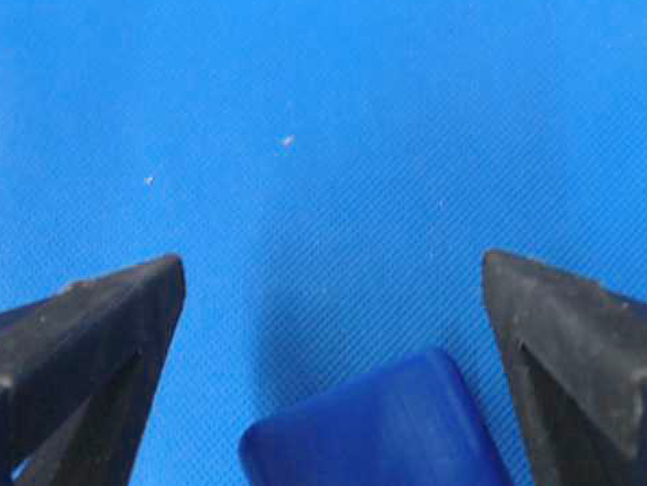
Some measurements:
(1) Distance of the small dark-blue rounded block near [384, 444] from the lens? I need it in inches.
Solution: Approximately 6.3 inches.
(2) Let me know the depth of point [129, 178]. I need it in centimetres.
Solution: I'd estimate 21.3 centimetres.
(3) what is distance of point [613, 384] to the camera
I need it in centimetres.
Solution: About 9.6 centimetres.
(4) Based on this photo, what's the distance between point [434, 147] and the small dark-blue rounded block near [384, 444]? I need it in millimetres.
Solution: The distance is about 81 millimetres.
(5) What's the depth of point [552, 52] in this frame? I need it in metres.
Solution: Roughly 0.213 metres from the viewpoint.
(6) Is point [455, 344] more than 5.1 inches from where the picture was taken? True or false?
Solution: true
